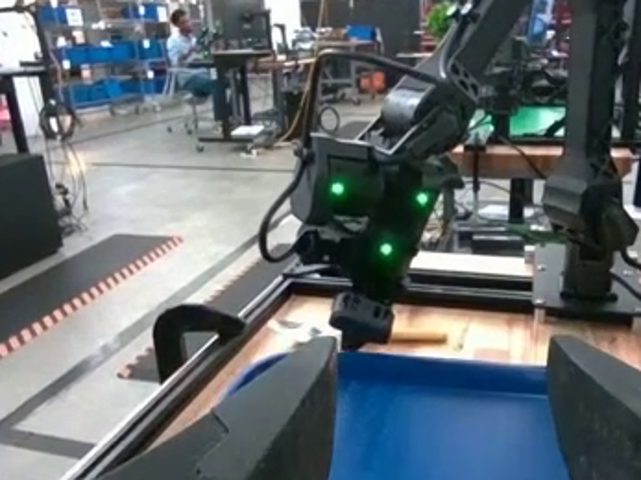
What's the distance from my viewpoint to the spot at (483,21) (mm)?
519 mm
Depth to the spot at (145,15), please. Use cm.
567.2 cm
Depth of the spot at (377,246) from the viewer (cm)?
55.2 cm
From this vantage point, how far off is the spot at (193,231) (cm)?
382.4 cm
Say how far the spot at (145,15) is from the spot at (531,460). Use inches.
233.1 in
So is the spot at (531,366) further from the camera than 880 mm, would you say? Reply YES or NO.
NO
